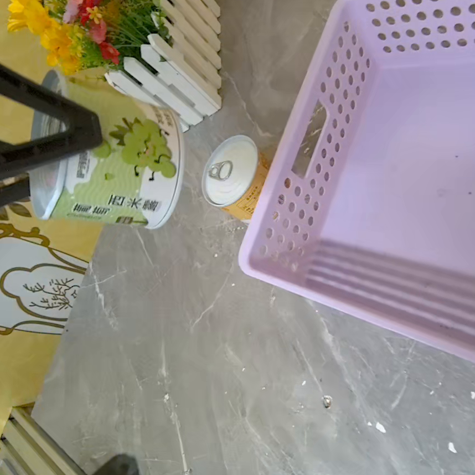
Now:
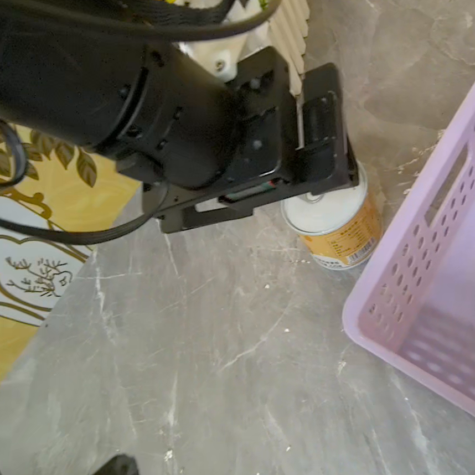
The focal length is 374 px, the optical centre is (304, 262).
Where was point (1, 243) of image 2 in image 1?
[16, 274]
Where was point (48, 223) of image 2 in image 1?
[49, 250]
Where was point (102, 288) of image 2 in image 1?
[100, 291]
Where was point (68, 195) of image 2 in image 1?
[59, 223]
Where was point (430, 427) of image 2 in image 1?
[333, 327]
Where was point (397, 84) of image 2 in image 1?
[292, 58]
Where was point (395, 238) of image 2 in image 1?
[270, 194]
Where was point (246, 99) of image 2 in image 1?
hidden
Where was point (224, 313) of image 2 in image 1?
[188, 284]
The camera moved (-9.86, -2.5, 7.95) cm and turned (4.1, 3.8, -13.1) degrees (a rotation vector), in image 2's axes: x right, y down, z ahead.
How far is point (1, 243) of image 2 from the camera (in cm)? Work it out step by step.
In image 1: (16, 274)
Lens distortion: small
With the camera's turn undone = (16, 274) rotated by (-4.1, -3.8, 13.1) degrees = (-23, 230)
Disparity in x = -23 − 1 = -24 px
Pixels from centre = -23 − 304 = -327 px
Depth = (focal length × move right − pixels from centre × move ahead) ÷ disparity = (374 × (-9.86) − (-327) × 7.95) ÷ (-24) = (-3687.64 − (-2599.65)) ÷ (-24) = -1087.99 ÷ (-24) = 45.3 cm
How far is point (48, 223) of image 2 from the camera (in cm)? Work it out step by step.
In image 1: (49, 250)
Lens distortion: small
With the camera's turn undone = (49, 250) rotated by (-4.1, -3.8, 13.1) degrees = (19, 214)
Disparity in x = 19 − 48 = -29 px
Pixels from centre = 19 − 304 = -285 px
Depth = (focal length × move right − pixels from centre × move ahead) ÷ disparity = (374 × (-9.86) − (-285) × 7.95) ÷ (-29) = (-3687.64 − (-2265.75)) ÷ (-29) = -1421.89 ÷ (-29) = 49.0 cm
